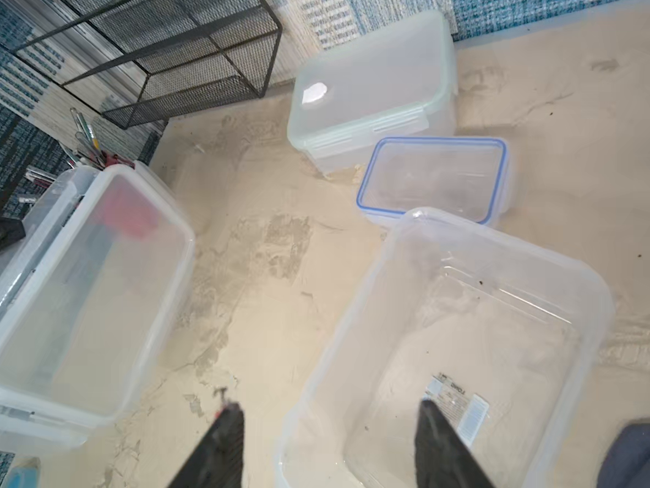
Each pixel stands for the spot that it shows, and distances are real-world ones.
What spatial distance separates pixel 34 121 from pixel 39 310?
50.5cm

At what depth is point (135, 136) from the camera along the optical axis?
781 mm

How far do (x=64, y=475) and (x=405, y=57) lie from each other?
2.138 ft

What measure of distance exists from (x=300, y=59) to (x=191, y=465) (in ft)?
2.055

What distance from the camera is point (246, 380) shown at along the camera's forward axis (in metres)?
0.435

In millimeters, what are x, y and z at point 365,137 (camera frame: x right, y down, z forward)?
(45, -112, 410)

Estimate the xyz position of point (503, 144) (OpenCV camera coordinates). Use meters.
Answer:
(0.161, -0.084, 0.328)

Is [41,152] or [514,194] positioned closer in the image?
[514,194]

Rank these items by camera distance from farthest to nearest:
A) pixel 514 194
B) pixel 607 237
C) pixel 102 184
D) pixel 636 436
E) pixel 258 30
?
pixel 258 30 → pixel 514 194 → pixel 102 184 → pixel 607 237 → pixel 636 436

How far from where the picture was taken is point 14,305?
297mm

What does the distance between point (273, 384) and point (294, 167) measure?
274mm

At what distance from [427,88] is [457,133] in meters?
0.079

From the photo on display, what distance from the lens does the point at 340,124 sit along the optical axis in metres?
0.409

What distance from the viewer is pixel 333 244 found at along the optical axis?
44.8cm

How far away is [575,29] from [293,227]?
0.393 metres

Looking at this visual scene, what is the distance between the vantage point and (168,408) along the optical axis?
473mm

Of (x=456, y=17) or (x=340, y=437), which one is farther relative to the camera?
(x=456, y=17)

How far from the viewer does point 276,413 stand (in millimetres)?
400

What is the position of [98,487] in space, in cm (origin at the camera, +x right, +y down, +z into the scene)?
(-27.6, 27.5, 47.5)

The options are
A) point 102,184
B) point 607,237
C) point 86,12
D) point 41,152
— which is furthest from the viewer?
point 41,152

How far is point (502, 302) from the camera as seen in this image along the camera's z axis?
0.333 metres

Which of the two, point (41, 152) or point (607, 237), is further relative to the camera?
point (41, 152)

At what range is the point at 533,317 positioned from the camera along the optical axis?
31.7 centimetres
